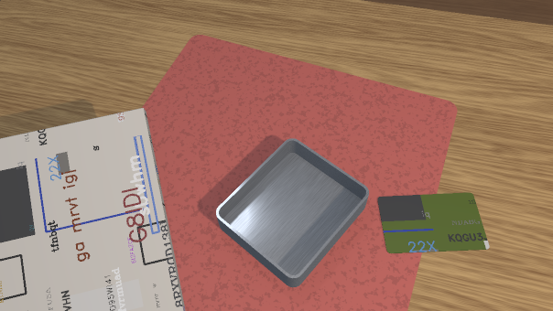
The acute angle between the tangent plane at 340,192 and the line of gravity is 89°.
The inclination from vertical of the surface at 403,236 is 90°.
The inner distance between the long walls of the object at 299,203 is 8.7cm.
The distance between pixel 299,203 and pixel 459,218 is 13.9cm.
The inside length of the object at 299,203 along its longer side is 10.1cm.
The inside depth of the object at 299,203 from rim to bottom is 2.1cm.
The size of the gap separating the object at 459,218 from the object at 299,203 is 1.1cm.
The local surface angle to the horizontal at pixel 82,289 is 21°.
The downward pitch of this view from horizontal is 57°.
